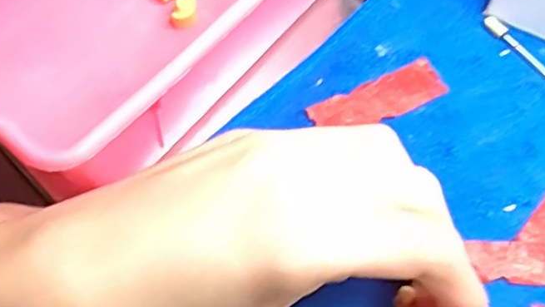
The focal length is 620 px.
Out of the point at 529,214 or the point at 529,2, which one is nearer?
the point at 529,214

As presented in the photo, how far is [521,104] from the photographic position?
0.259 m

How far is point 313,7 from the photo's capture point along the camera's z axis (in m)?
0.286

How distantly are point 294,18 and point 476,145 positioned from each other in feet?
0.310

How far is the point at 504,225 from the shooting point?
234 millimetres

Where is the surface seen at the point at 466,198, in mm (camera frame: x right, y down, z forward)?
(75, 17, 238)

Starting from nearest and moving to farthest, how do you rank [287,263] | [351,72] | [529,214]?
[287,263] < [529,214] < [351,72]

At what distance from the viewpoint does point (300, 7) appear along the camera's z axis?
269mm

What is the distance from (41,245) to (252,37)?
5.20 inches

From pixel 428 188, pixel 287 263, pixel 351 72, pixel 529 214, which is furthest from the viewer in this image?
pixel 351 72

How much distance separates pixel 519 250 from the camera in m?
0.226

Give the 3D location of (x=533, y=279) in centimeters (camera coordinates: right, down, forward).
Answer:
(9.4, 4.5, 22.3)

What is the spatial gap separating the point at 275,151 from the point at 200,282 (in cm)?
4.2

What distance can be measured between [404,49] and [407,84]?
0.020 m

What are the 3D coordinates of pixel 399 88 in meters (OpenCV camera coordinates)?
(0.053, -0.027, 0.259)

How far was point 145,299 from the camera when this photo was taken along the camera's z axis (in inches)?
6.05

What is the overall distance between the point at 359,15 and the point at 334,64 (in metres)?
0.025

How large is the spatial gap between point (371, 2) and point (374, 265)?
147mm

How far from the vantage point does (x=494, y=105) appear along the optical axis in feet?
0.848

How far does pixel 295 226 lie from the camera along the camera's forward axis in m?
0.155

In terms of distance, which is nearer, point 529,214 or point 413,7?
point 529,214

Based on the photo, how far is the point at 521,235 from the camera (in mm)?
228
